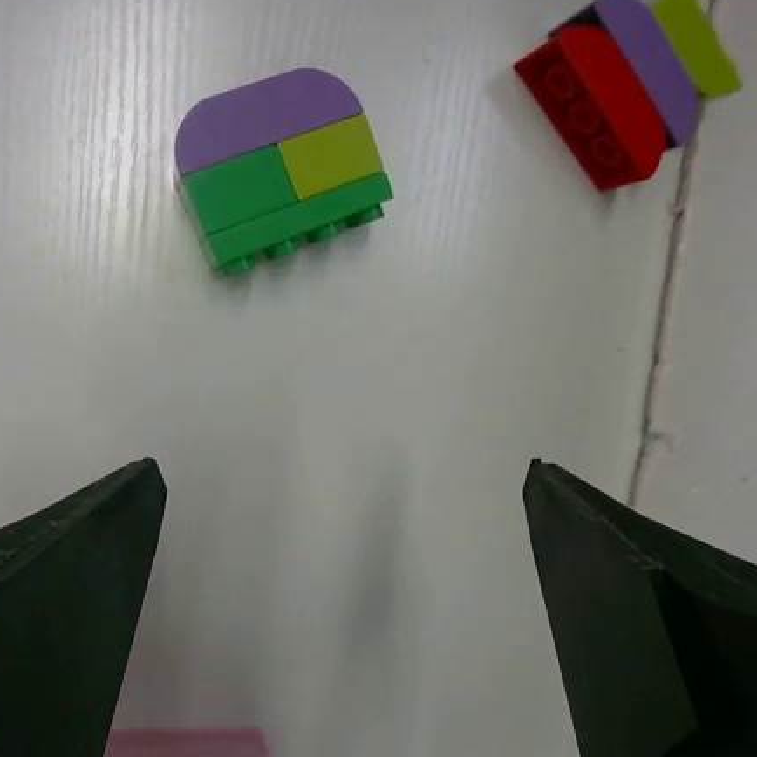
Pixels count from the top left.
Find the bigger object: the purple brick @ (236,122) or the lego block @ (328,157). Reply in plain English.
The purple brick is bigger.
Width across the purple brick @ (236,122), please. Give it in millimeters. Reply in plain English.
It's about 19 mm across.
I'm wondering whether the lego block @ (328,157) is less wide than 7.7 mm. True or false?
false
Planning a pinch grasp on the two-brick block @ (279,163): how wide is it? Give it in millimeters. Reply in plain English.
Approximately 63 mm.
